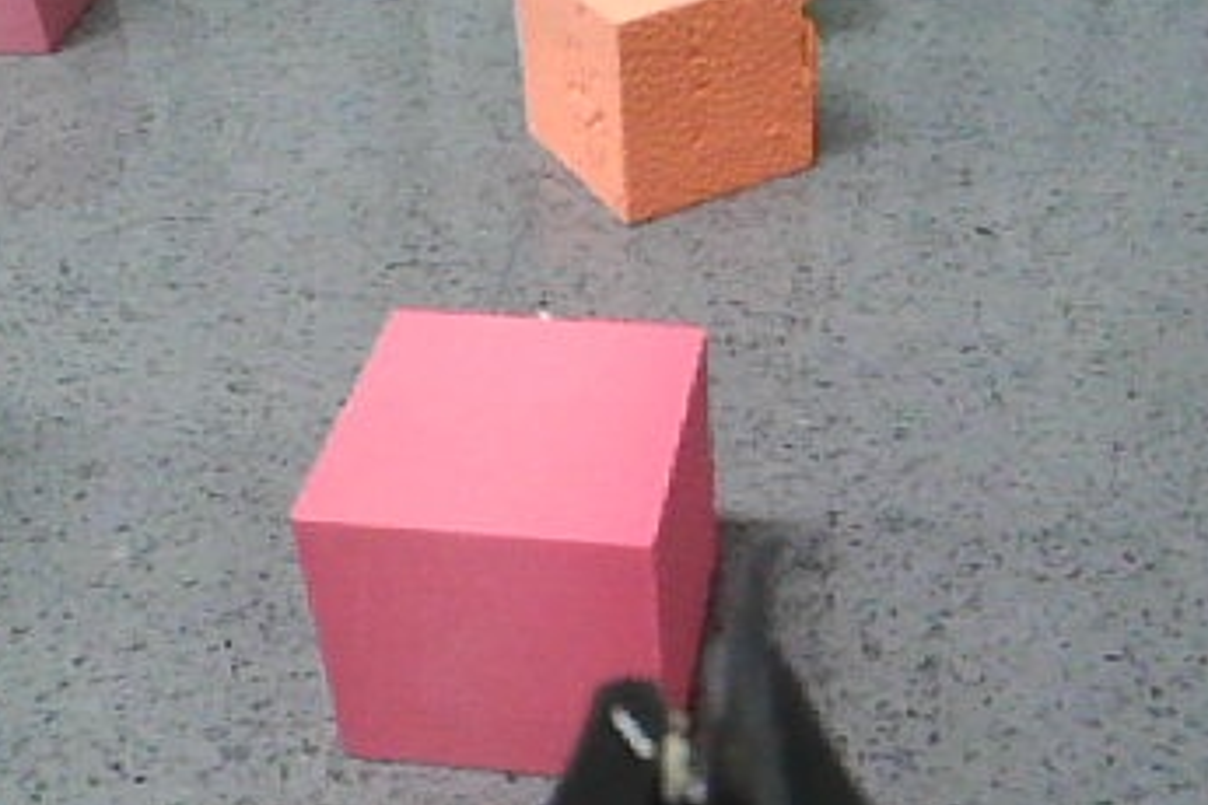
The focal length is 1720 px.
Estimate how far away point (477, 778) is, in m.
0.315
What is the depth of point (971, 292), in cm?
43.1
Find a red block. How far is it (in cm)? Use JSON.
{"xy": [505, 516], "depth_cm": 28.3}
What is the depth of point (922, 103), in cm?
51.1
